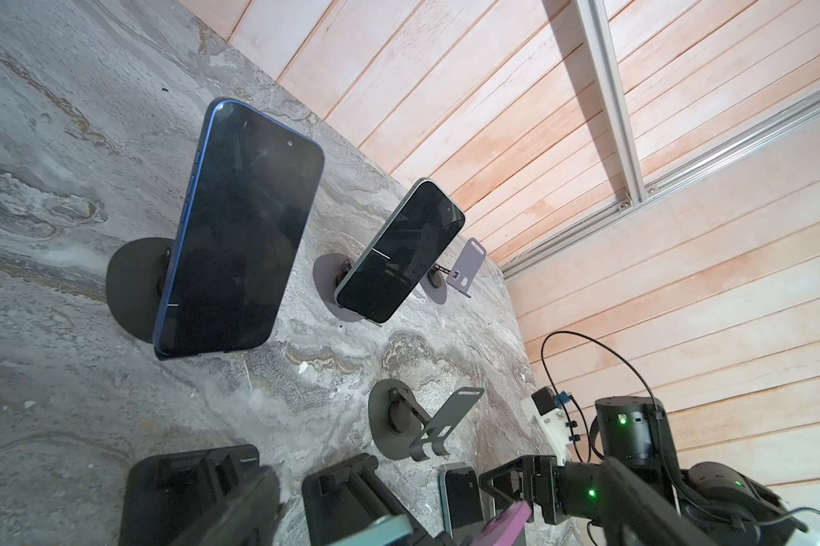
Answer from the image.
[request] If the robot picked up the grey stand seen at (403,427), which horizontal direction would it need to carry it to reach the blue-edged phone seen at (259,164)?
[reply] Left
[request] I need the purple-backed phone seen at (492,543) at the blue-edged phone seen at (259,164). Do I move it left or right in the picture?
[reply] Left
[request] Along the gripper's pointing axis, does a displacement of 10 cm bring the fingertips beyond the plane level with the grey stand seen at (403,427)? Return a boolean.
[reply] False
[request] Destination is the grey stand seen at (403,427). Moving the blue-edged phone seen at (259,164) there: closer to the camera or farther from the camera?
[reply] Farther
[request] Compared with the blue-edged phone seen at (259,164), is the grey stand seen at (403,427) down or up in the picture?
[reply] Down
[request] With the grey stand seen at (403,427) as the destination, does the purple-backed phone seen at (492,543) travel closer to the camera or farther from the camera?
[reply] Farther
